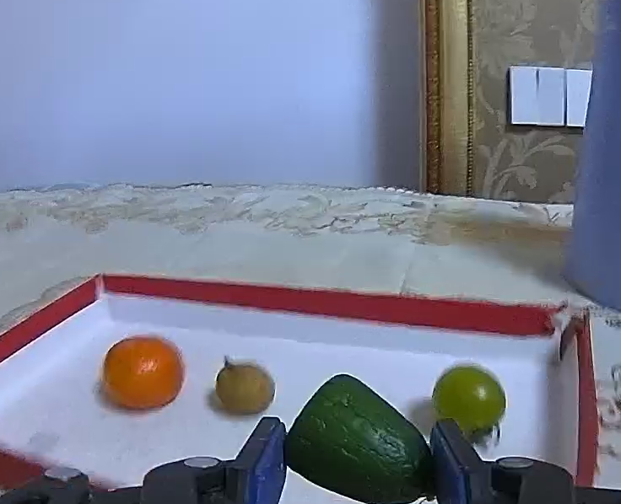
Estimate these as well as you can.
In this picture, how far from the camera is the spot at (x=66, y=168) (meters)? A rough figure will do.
1.12 m
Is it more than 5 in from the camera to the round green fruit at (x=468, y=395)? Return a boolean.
true
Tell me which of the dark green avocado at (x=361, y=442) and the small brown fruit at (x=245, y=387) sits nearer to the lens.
the dark green avocado
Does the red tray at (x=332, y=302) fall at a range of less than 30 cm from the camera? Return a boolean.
false
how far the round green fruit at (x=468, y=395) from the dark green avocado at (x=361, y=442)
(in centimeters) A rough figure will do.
16 cm
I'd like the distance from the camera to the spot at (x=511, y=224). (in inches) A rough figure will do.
24 in
